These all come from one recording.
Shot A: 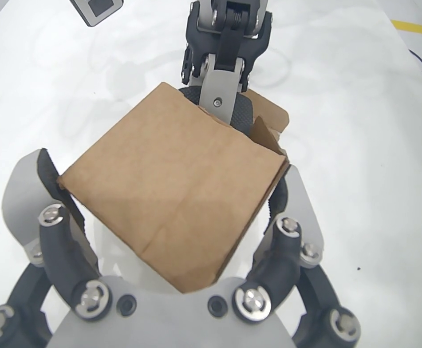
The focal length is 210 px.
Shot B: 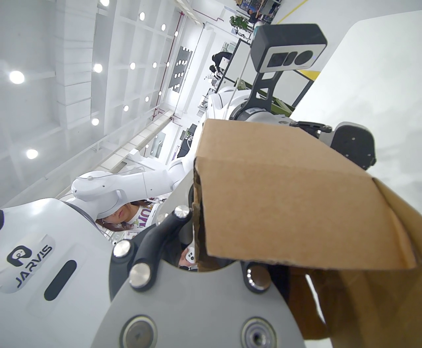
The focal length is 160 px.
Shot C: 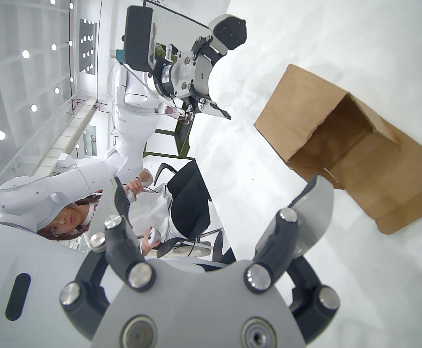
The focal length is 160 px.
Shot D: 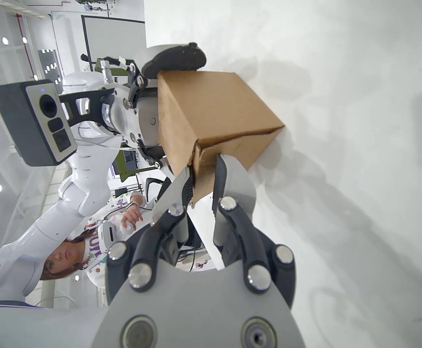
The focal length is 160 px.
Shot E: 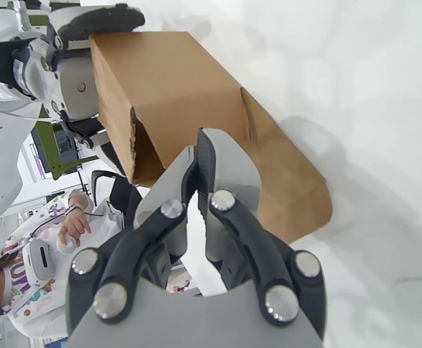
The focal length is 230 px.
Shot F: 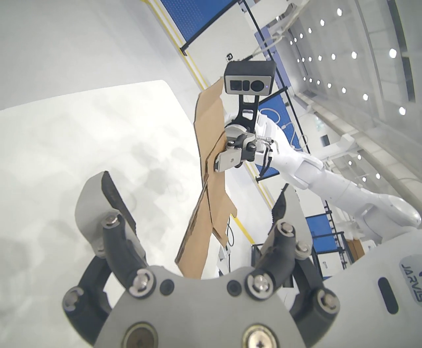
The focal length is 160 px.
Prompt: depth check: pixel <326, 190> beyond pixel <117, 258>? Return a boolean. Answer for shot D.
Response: true

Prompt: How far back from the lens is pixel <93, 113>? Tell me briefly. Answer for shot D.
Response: Estimated at 192 millimeters.

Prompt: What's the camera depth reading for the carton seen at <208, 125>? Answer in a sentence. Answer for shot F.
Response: It's 151 millimeters away.

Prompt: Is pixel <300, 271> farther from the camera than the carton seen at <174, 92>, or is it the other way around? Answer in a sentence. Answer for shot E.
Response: My answer is the carton seen at <174, 92>.

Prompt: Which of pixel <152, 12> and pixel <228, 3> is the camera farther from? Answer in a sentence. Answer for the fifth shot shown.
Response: The more distant is pixel <152, 12>.

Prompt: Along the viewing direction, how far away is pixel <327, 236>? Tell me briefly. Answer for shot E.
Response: Close to 144 millimeters.

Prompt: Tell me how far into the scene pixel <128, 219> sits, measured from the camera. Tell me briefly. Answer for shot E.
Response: 785 millimeters.

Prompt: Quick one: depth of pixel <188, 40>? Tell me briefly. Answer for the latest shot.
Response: Somewhere near 2506 millimeters.

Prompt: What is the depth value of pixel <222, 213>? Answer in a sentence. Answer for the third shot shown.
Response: The depth is 428 millimeters.

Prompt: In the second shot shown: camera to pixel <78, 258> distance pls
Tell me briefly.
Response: Maybe 285 millimeters.

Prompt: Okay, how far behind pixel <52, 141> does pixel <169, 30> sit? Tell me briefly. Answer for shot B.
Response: By about 1903 millimeters.

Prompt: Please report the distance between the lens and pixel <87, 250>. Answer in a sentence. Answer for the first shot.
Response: The depth is 74 millimeters.

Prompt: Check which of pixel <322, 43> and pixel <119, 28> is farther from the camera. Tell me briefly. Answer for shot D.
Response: Probably pixel <119, 28>.

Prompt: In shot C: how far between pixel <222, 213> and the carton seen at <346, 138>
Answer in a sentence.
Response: That's roughly 324 millimeters.

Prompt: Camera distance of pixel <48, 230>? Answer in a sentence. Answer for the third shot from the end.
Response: Its depth is about 374 millimeters.

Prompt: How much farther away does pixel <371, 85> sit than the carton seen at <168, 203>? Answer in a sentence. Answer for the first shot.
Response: That's about 175 millimeters.

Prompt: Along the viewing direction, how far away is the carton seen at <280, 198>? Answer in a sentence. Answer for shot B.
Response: That's 60 millimeters.

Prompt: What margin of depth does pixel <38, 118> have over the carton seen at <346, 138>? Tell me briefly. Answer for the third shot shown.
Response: Something like 4029 millimeters.

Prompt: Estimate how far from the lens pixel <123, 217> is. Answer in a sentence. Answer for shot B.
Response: I'd say 787 millimeters.

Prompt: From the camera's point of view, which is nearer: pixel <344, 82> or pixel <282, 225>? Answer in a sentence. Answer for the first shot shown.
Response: Pixel <282, 225> is closer to the camera.

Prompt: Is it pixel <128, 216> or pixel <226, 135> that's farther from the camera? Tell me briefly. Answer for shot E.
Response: Pixel <128, 216>, by depth.

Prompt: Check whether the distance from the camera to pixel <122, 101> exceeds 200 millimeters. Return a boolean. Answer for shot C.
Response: true

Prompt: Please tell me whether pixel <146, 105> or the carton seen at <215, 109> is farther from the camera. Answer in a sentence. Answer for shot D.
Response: Pixel <146, 105> is further away.

